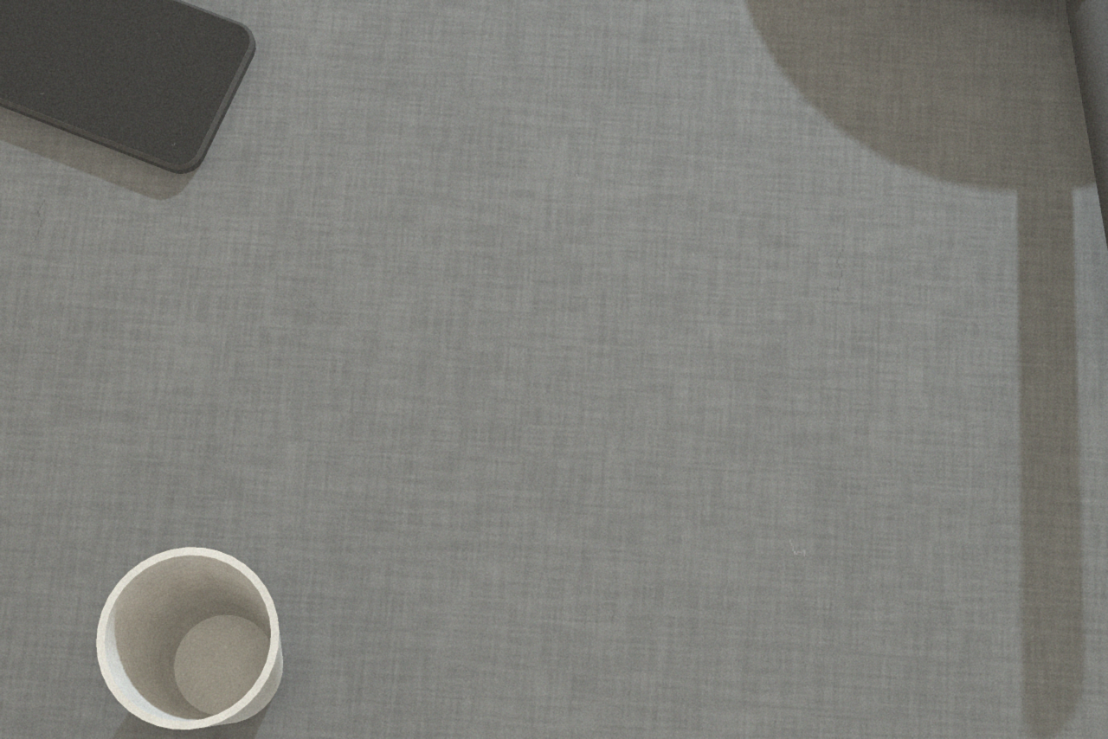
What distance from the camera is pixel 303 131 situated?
879 millimetres

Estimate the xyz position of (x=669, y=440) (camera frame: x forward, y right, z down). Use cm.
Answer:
(84.1, 5.0, 3.1)

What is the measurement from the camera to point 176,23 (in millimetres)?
884

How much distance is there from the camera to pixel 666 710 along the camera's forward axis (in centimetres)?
81.0

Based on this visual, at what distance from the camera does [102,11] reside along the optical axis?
0.89 meters

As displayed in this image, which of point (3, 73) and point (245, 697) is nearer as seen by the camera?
point (245, 697)

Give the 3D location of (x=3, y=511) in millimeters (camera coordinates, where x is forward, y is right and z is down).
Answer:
(832, -235, 61)

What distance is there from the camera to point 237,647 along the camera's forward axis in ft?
2.67

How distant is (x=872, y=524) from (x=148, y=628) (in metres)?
0.30

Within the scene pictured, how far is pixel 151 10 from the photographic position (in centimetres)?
88.6

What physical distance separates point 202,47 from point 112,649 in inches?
11.43

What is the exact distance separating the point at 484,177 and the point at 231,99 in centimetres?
12.0

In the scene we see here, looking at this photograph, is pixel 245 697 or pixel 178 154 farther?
pixel 178 154

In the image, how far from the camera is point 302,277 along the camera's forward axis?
2.823 feet

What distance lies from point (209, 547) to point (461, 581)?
10.8cm

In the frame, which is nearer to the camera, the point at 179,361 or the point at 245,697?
the point at 245,697

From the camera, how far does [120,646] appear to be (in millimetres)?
746

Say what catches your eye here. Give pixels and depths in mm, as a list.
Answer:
- cup (190, 640): 814 mm
